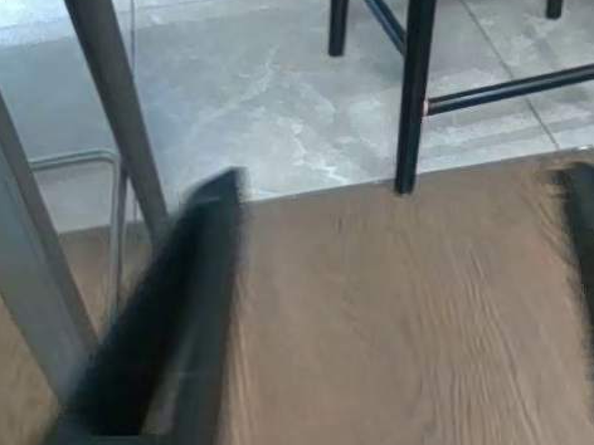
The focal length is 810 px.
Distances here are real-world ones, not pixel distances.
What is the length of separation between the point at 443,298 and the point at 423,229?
0.121 m

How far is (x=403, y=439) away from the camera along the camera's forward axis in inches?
33.00

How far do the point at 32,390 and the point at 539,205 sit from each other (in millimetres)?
670

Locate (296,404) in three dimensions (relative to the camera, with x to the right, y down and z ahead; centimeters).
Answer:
(0.0, 19.6, 88.2)

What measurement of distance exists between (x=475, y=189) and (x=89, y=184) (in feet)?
1.786

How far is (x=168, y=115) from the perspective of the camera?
128.9 centimetres

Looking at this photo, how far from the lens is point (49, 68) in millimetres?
1417

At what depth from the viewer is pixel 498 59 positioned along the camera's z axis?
1.330 meters

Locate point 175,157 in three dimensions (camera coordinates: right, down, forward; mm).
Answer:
(-178, -96, 1207)

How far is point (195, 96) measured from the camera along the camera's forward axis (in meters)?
1.318

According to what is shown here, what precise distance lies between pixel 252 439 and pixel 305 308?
18.3cm

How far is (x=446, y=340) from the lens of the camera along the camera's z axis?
3.031ft

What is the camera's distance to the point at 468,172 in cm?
112.6

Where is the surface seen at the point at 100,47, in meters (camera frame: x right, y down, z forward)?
(-0.195, -0.175, 0.818)

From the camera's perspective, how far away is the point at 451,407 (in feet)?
2.821

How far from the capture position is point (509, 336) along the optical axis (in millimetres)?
918
